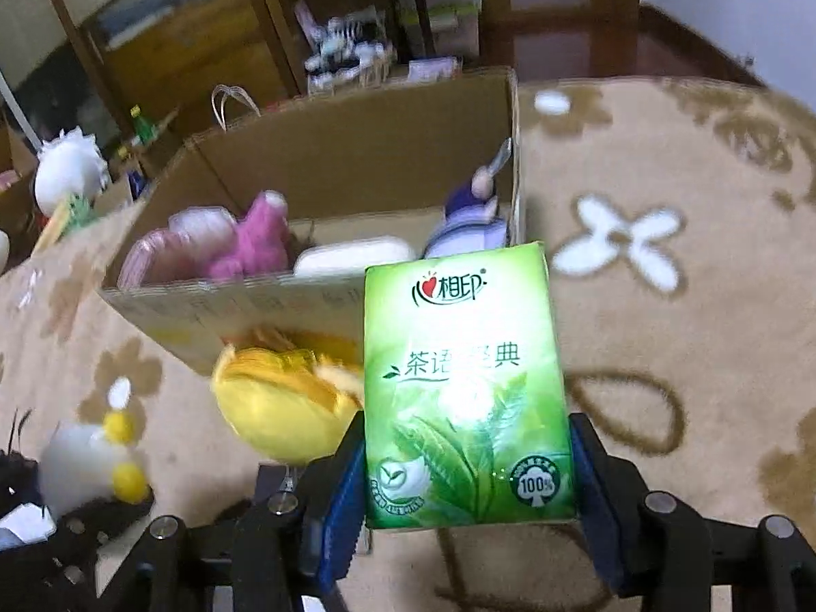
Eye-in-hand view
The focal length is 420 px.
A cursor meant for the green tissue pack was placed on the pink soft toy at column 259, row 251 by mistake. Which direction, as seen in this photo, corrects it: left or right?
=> Right
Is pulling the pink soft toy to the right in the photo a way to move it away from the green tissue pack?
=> No
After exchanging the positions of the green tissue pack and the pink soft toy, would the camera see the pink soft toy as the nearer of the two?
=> Yes
